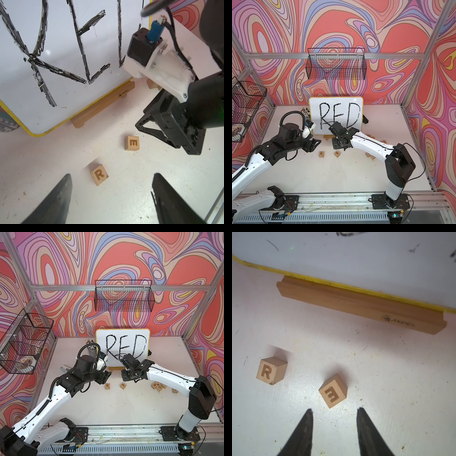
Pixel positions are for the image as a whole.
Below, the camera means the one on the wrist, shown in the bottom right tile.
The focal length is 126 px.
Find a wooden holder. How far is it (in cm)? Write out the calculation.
Location: (360, 305)
Edges: (276, 286), (446, 325)
Span in the image = √((446 - 276)² + (325 - 286)²) = 174 px
Real span ≈ 20.3 cm
Distance = focal length · real span / span in the image = 126 · 20.3 / 174 = 14.7 cm
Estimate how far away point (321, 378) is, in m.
0.21
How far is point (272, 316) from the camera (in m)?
0.22
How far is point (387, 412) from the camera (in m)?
0.20
